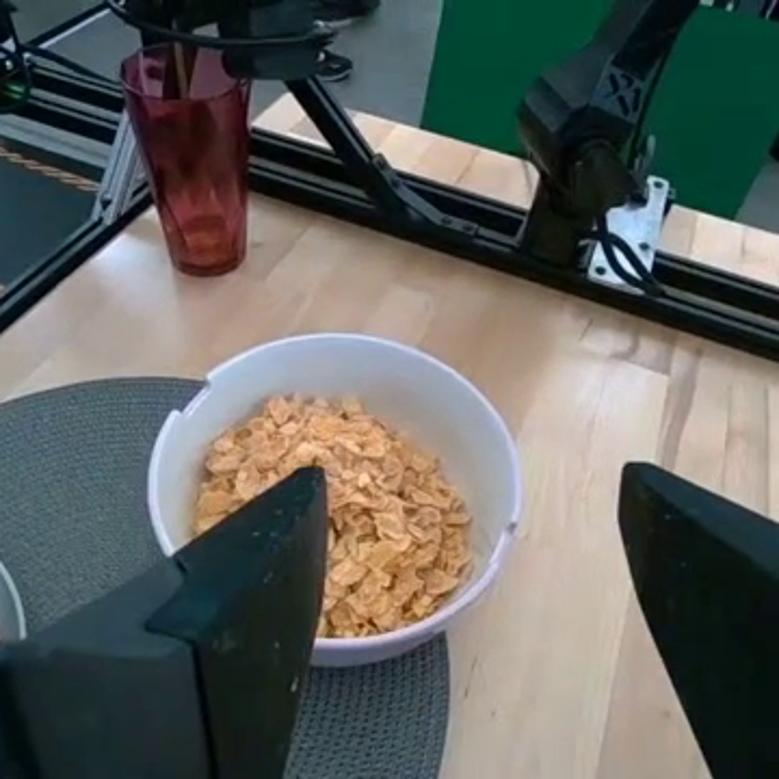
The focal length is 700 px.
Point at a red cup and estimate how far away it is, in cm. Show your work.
Position in the image: (191, 150)
Edge pixels: (141, 160), (247, 160)
Size in the image = 247 - 141 = 106 px
Real size ≈ 7.6 cm
Depth = focal length · real size / size in the image = 700 · 7.6 / 106 = 50.2 cm
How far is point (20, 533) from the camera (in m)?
0.409
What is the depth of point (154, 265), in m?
0.589
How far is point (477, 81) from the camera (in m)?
1.677
